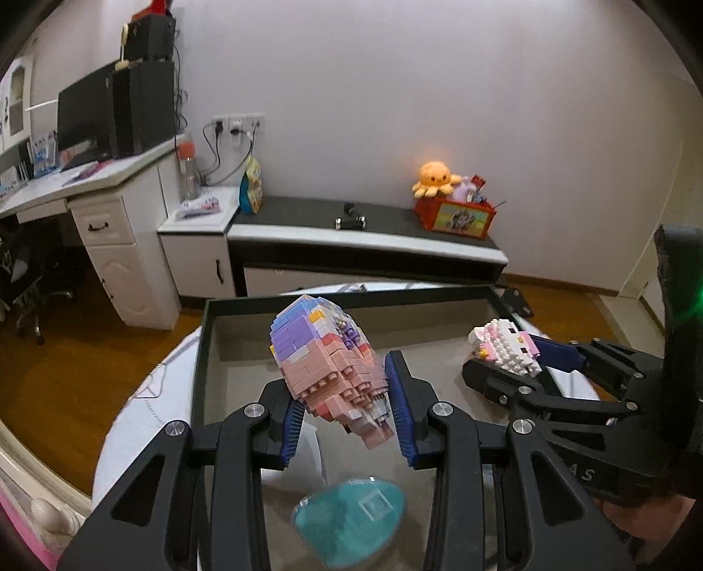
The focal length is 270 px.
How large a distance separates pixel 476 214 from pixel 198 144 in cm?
128.9

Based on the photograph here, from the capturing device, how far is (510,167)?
1.112 meters

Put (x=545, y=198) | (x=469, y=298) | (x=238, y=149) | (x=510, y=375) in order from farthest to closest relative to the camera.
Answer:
(x=545, y=198), (x=238, y=149), (x=469, y=298), (x=510, y=375)

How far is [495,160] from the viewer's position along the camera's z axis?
1094 mm

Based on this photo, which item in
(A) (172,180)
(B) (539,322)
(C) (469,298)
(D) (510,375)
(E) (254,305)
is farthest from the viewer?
(B) (539,322)

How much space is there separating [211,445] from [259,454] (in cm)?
1.5

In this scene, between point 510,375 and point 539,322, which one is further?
point 539,322

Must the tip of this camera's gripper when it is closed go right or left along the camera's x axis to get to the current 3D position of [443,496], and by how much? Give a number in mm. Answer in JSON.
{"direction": "right", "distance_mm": 22}

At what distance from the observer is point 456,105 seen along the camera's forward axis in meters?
0.924

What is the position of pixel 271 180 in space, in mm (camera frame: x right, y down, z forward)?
(-337, -497, 1142)

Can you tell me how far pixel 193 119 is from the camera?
89.6 cm

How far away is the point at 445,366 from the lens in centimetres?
24.6

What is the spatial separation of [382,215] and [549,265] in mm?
1391

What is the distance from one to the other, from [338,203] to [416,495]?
1.186 metres

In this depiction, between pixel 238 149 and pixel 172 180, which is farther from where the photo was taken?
pixel 238 149

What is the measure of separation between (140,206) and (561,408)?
1.080m

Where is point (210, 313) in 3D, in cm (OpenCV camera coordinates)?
(-10.7, 1.9, 19.6)

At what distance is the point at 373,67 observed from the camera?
824mm

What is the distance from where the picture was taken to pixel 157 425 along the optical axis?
162mm

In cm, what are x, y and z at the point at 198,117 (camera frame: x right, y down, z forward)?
(-65.1, -76.3, 89.5)

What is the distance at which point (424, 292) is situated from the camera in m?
0.247

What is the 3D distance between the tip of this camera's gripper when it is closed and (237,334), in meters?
0.129

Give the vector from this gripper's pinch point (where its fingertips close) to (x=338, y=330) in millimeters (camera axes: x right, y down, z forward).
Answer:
(-2, -19, -31)

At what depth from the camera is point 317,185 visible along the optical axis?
1177 mm

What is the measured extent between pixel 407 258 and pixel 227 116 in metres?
0.975

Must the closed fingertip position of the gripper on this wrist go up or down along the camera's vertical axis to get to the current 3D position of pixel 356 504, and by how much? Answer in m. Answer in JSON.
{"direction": "down", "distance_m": 0.090}

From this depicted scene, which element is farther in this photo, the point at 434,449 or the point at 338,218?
the point at 338,218
